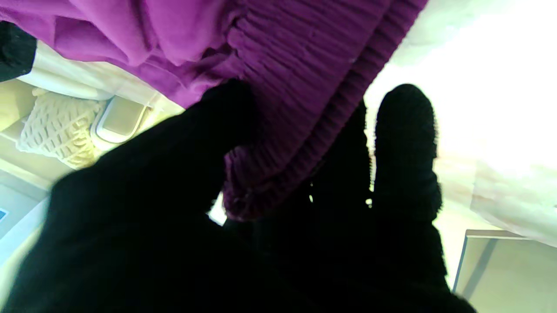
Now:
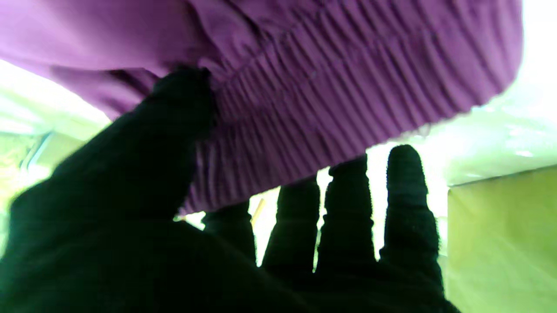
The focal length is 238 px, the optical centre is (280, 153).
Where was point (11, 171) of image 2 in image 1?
[79, 134]
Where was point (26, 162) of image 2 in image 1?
[92, 126]
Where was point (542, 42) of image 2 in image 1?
out of view
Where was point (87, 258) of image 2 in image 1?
on the gripper
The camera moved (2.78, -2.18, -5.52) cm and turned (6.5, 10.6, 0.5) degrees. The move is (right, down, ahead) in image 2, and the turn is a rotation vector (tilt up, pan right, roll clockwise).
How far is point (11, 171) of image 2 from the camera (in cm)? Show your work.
Match in image 1: (79, 134)
Lens distortion: too large to triangulate
Depth by eye ≈ 51.8 cm
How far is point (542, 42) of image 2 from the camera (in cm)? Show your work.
Match in image 1: out of view, so can't triangulate
Depth by eye ≈ 6.9 cm
